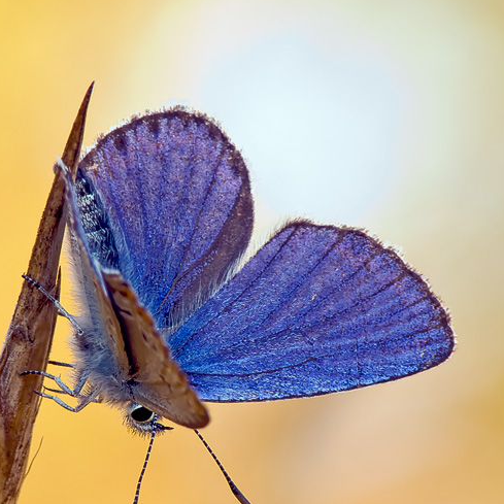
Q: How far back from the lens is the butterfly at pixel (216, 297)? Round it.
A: 5 cm.
